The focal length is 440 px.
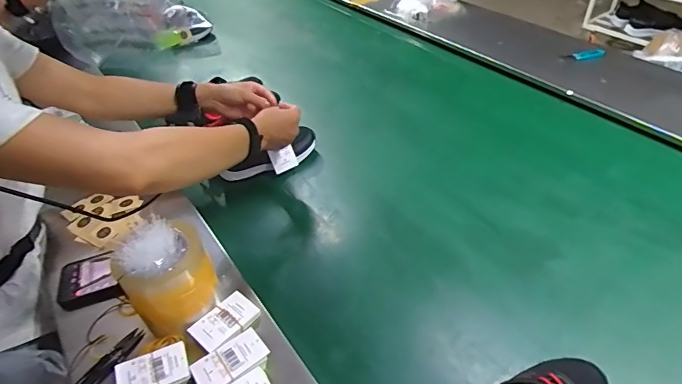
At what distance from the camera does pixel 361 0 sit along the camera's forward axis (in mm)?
1431

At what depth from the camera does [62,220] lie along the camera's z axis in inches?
29.75

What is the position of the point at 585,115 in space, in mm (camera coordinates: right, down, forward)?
(473, -147, 842)

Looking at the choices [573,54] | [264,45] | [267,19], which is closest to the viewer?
[573,54]

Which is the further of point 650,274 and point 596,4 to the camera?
point 596,4

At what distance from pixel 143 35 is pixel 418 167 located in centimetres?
90.5

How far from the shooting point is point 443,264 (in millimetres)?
649

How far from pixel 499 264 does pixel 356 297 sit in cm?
22.1

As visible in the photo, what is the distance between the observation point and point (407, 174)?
79.8 centimetres

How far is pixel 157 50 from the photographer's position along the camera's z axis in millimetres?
1189

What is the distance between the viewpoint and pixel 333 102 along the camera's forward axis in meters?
1.01

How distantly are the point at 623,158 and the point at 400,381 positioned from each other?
560mm

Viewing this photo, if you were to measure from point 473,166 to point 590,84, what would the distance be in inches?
15.47

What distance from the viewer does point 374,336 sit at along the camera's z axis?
22.48 inches

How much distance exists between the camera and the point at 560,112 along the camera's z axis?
0.86 meters

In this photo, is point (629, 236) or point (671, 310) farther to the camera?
point (629, 236)

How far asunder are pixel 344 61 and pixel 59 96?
67.4cm

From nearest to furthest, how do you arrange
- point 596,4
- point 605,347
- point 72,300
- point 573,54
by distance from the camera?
point 605,347
point 72,300
point 573,54
point 596,4

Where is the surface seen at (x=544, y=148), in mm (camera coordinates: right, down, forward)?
(375, -79, 804)

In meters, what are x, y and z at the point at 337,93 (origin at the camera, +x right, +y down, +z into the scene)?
(-0.008, -0.232, 1.031)

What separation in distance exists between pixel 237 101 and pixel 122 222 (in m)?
0.29

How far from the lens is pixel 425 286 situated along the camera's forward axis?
625 mm

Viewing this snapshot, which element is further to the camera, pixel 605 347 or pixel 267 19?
pixel 267 19
